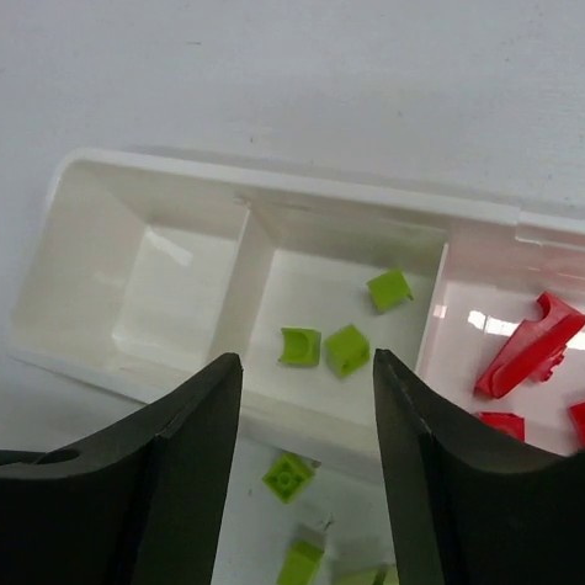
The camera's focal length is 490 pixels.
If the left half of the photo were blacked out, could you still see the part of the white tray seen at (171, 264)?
no
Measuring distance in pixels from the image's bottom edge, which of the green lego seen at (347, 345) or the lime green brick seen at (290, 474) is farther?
the green lego
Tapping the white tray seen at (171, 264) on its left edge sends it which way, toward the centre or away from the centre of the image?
toward the centre
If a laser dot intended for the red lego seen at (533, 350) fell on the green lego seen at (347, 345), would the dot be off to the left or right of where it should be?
left
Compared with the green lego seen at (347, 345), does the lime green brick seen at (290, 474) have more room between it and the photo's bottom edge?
no
